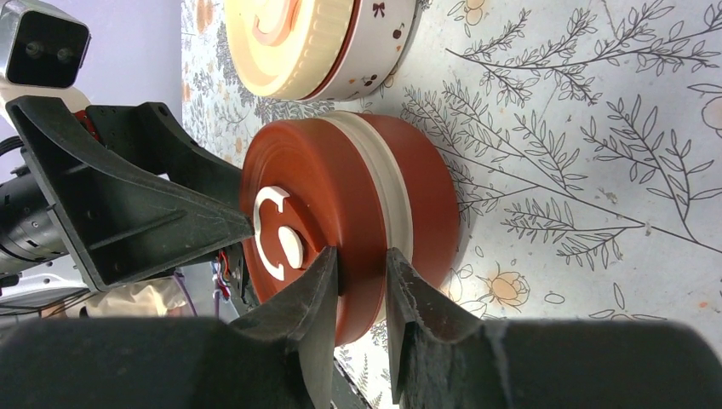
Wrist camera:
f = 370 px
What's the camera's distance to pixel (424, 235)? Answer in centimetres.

16.2 centimetres

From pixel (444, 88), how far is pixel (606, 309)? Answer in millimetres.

121 millimetres

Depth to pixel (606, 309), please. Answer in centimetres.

13.7 centimetres

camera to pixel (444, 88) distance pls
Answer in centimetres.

18.6 centimetres

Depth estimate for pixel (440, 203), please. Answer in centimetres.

16.9 centimetres

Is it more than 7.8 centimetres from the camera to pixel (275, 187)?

yes

